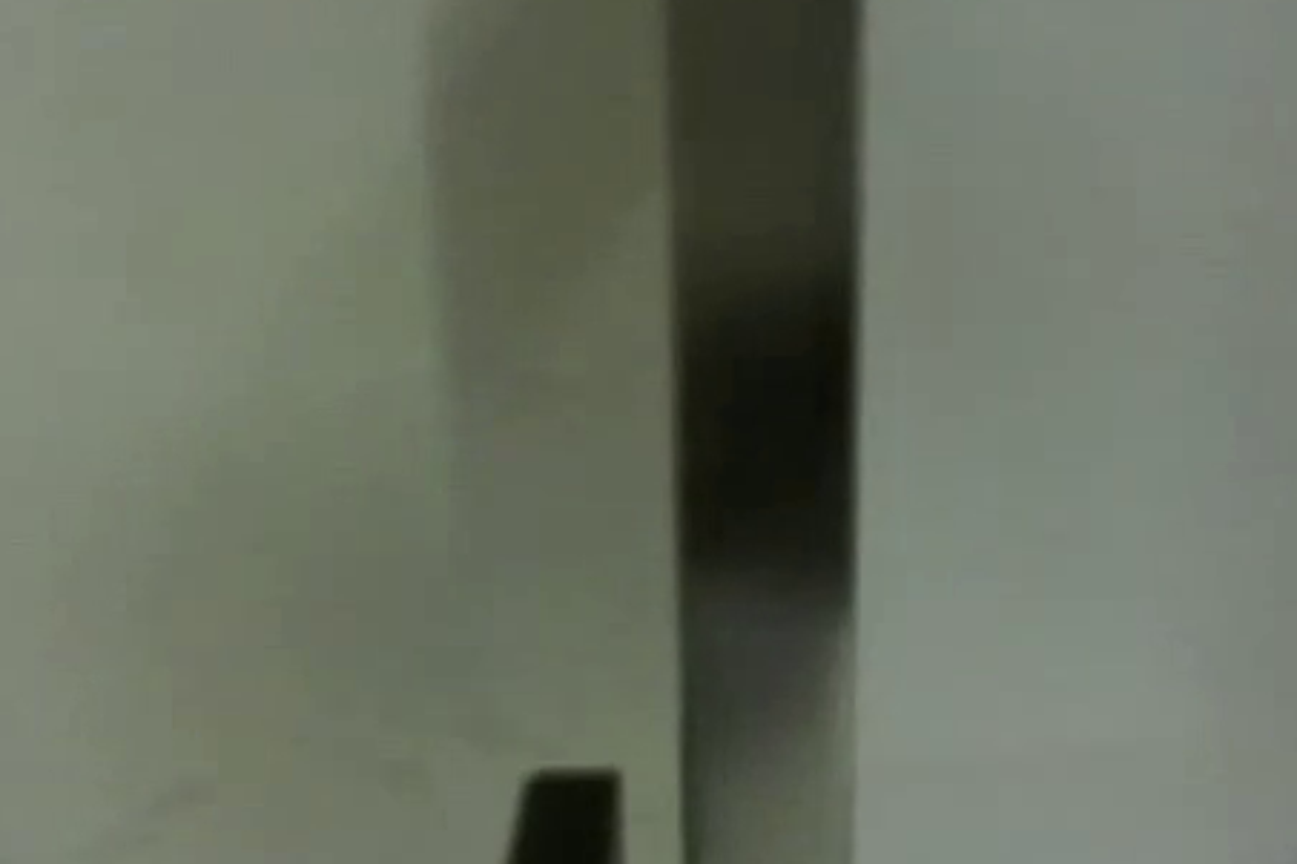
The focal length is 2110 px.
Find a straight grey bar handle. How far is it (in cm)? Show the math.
Pixel: (767, 308)
Edges: (672, 449), (858, 452)
Size in the image = sqrt((858 - 672)^2 + (452 - 449)^2) = 186 px
Actual size: about 1.3 cm
Distance = focal length * actual size / size in the image = 2110 * 1.3 / 186 = 14.7 cm
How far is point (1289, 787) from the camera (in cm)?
18.0
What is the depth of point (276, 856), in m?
0.189
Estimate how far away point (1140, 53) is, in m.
0.153
